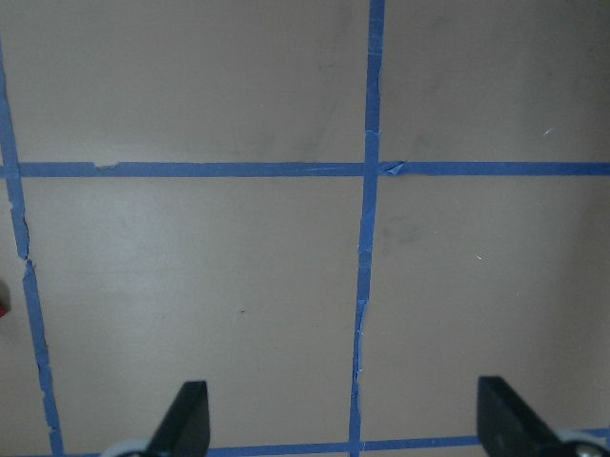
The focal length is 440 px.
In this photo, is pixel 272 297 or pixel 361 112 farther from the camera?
pixel 272 297

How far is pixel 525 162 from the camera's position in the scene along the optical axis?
318mm

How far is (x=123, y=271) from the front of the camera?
1.040 feet

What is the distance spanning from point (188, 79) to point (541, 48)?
0.236m

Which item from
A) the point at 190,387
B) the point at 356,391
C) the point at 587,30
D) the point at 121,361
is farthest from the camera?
the point at 356,391

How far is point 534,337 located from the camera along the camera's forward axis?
360 mm

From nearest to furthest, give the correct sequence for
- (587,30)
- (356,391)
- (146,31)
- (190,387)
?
(190,387), (146,31), (587,30), (356,391)

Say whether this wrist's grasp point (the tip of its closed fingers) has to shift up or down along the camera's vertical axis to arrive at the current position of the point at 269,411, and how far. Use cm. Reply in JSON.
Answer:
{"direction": "down", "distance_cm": 9.0}

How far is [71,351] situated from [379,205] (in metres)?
0.254

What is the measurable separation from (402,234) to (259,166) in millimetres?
116

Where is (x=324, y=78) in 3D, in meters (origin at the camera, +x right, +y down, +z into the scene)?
(0.012, -0.100, 0.292)

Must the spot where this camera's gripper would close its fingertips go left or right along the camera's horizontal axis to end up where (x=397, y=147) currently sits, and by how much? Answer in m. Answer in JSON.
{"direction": "right", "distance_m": 0.051}

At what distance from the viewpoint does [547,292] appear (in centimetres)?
34.9

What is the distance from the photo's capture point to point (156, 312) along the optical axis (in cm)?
32.8

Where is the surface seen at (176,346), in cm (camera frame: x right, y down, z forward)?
(-9.9, 8.8, 33.6)

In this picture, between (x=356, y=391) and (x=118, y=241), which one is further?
(x=356, y=391)

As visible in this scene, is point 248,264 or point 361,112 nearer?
point 361,112

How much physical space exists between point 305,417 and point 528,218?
0.236 meters

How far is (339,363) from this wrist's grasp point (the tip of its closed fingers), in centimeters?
19.8

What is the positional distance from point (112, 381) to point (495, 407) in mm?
300

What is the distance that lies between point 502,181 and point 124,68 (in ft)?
0.885

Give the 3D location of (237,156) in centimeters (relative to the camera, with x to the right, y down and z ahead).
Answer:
(-4.7, -5.0, 30.1)

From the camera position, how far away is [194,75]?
285mm

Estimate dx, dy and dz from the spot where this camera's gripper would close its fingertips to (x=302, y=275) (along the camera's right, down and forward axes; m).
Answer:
(-0.015, -0.024, 0.168)

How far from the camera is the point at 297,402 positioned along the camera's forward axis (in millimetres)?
359

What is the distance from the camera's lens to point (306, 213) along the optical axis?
0.316m

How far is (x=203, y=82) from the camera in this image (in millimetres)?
287
